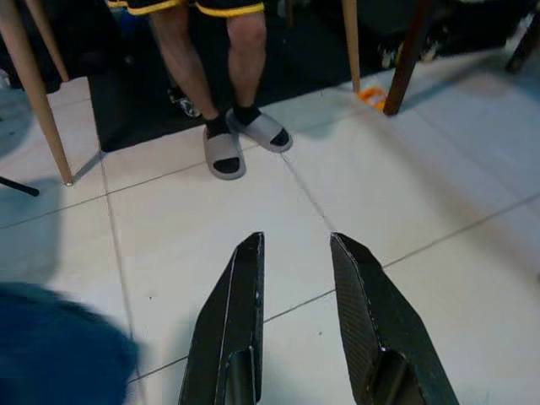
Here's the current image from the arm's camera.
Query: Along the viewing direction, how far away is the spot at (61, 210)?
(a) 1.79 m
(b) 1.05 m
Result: (b) 1.05 m
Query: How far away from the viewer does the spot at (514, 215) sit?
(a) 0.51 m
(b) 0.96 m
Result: (b) 0.96 m
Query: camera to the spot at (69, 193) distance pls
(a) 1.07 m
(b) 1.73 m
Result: (a) 1.07 m
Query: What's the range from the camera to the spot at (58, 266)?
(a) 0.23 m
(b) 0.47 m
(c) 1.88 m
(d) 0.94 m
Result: (d) 0.94 m
